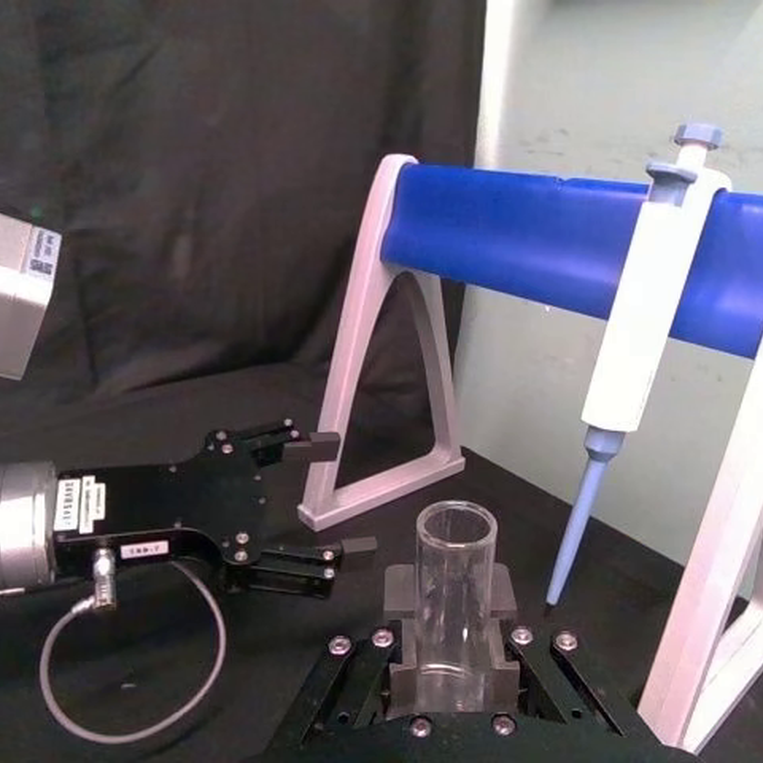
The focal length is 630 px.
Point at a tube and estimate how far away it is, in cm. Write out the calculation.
Location: (455, 552)
Endpoints: (417, 605), (490, 608)
Apparent size = sqrt((490 - 417)^2 + (608 - 605)^2) = 73 px
Actual size ≈ 1.6 cm
Distance from the camera = focal length * actual size / apparent size = 630 * 1.6 / 73 = 13.8 cm
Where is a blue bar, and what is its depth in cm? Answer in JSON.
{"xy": [544, 239], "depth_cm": 35.0}
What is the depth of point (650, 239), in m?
0.270
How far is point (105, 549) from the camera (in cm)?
28.7
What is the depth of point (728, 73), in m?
0.633
